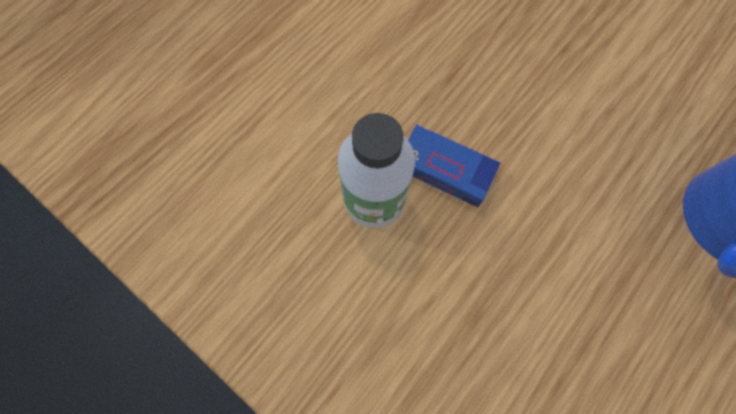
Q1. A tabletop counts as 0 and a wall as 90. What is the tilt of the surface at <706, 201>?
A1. 89°

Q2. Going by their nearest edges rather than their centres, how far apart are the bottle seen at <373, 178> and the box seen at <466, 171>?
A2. 0.6 centimeters

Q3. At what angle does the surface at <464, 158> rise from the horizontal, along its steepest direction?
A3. 0°

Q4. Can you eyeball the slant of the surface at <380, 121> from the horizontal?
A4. 0°

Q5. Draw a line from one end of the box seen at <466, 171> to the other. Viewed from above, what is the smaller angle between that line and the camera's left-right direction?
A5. 27°

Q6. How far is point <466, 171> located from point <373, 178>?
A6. 10.6 centimeters

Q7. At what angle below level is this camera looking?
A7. 72°

